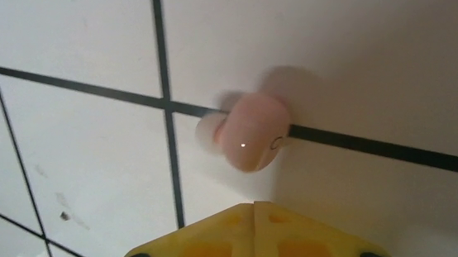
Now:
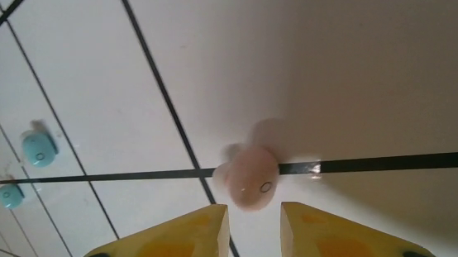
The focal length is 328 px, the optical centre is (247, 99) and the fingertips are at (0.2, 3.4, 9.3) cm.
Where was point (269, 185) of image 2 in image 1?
[280, 142]
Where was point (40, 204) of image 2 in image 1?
out of view
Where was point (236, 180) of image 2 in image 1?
[235, 131]
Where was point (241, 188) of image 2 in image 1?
[241, 144]
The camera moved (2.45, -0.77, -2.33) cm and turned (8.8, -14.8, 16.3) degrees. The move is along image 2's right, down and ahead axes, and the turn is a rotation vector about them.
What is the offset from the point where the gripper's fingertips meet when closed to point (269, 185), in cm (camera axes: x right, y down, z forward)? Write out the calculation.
Match in image 1: (280, 142)
Lens distortion: small
Corrected for the turn = (280, 142) rotated by (-8.8, 14.8, -16.3) degrees = (391, 174)
Shift in x = 391 - 269 = 122 px
Pixels from centre = 391 - 247 = 144 px
Depth = (focal length * move right - pixels from centre * move ahead) / shift = (328 * 2.45 - 144 * (-2.33)) / 122 = (803.6 - (-335.52)) / 122 = 1139.12 / 122 = 9.3 cm
Right of the camera = (x - centre x) * depth / focal length = (269 - 247) * 9.3 / 328 = 0.6 cm
Down from the camera = (y - centre y) * depth / focal length = (185 - 99) * 9.3 / 328 = 2.4 cm
Offset = (right, down, depth) - fingertips = (0.6, 2.4, 9.3) - (0.2, 3.4, 9.3) = (0.4, -1.0, 0.0) cm
Between the fingers? yes
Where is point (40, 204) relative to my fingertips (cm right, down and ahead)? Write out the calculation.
Match in image 1: out of view, so can't triangulate
Depth by eye ≈ 26.1 cm
Right of the camera ≈ -16.7 cm
Down from the camera ≈ 8.5 cm
Offset = (right, down, depth) - fingertips = (-16.7, 8.5, 26.1) - (0.2, 3.4, 9.3) = (-16.9, 5.1, 16.8) cm
Between the fingers? no
